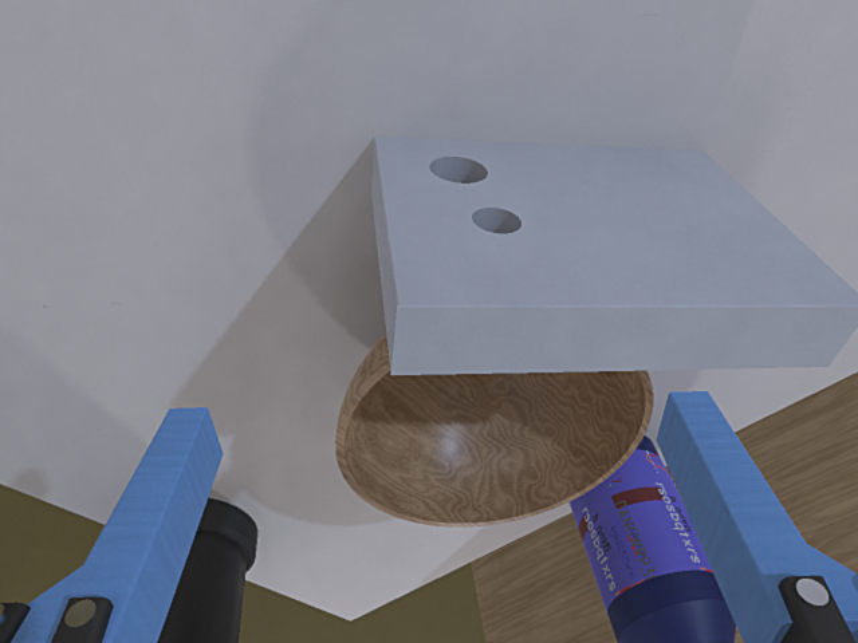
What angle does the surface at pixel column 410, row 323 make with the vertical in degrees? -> 90
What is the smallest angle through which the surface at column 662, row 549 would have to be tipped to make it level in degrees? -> 90
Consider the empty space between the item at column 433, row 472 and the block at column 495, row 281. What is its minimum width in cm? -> 1.5
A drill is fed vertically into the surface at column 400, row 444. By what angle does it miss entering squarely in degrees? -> 58
